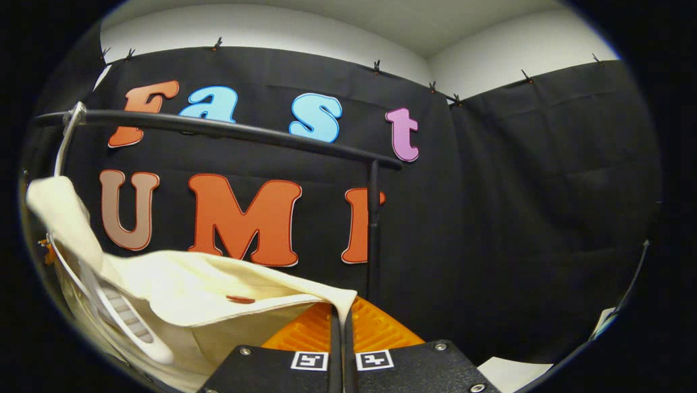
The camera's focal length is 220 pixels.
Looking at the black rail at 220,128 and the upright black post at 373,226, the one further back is the upright black post.
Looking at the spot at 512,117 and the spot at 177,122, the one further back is the spot at 512,117.
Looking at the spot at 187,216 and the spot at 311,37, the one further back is the spot at 311,37.
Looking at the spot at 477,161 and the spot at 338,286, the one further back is the spot at 477,161.
